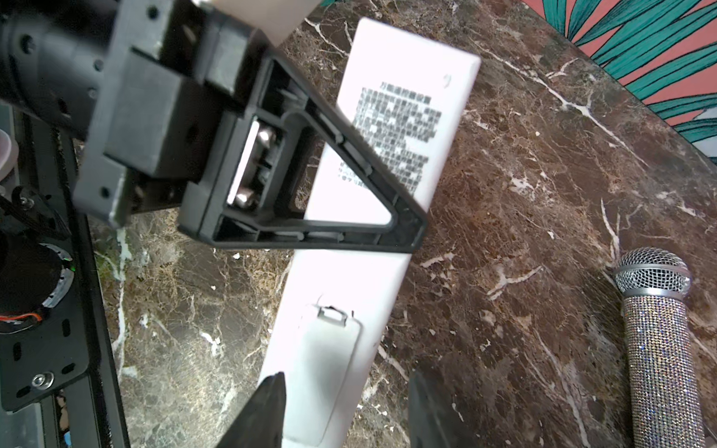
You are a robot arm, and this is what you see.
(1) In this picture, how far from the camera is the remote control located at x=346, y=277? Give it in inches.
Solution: 4.7 inches.
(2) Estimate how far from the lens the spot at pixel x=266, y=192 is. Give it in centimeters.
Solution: 10.6 centimeters.
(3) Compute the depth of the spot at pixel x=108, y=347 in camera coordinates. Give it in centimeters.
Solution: 25.2 centimeters.
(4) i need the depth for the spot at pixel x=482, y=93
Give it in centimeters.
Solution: 41.3 centimeters.
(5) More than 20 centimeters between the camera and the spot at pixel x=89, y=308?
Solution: Yes.
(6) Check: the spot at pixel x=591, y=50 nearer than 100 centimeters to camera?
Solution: Yes.
